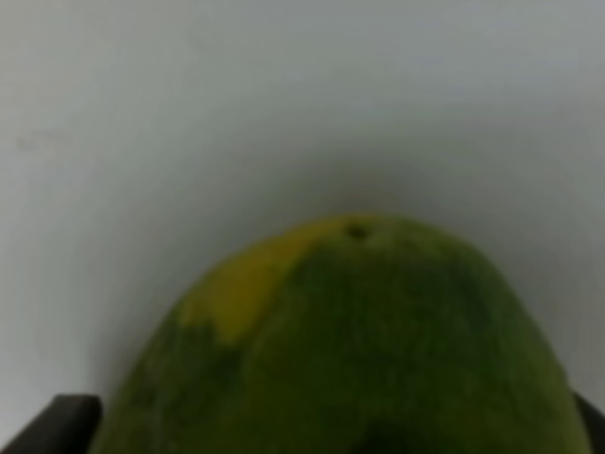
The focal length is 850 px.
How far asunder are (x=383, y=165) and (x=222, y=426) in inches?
2.35

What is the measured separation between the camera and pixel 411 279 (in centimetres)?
9.5

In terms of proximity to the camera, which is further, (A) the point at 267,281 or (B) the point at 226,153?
(B) the point at 226,153

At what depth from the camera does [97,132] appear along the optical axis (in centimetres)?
13.2

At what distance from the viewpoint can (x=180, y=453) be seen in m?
0.09

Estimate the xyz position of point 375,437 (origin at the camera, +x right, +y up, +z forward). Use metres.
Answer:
(0.007, -0.021, 0.084)

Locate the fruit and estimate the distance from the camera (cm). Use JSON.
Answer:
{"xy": [346, 397], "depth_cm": 8.5}

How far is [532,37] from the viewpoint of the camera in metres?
0.13

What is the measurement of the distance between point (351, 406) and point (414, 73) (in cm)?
6.1

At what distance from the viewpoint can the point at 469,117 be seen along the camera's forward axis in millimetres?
131

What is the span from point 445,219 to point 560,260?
0.063 ft

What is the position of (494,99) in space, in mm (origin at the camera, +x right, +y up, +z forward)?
(29, 19, 130)

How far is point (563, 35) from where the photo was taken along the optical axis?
128mm

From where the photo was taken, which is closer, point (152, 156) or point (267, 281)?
point (267, 281)

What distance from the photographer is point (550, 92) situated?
0.13 meters

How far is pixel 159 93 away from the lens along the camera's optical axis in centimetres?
13.1

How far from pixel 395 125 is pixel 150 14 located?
0.04 metres
